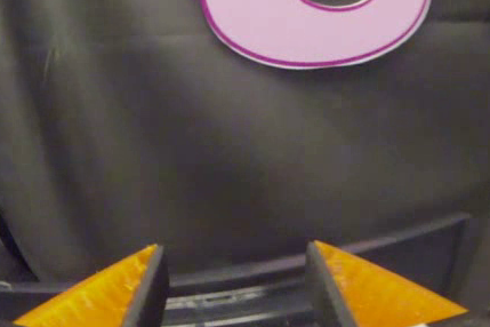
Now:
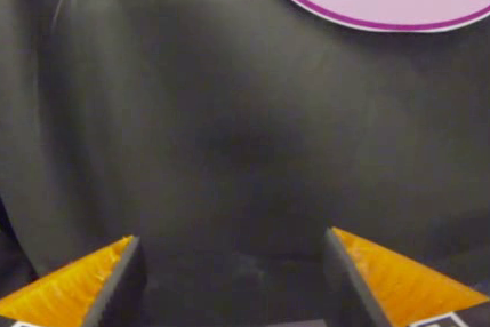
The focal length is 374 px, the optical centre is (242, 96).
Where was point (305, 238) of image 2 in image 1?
[266, 242]
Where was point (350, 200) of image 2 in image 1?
[303, 208]
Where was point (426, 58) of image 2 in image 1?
[349, 86]
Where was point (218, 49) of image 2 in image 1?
[180, 94]
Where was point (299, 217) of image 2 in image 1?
[260, 225]
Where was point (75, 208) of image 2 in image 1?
[79, 233]
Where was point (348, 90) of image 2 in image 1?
[287, 118]
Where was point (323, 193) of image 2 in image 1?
[279, 204]
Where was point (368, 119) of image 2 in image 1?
[306, 139]
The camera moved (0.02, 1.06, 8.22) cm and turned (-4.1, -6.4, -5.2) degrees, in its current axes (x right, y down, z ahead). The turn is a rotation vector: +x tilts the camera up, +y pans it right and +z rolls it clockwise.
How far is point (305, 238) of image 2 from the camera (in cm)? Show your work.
Match in image 1: (266, 242)
Lens distortion: too large to triangulate
Estimated depth ≈ 36.0 cm
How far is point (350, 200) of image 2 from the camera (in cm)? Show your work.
Match in image 1: (303, 208)
Lens distortion: too large to triangulate
Estimated depth ≈ 35.0 cm
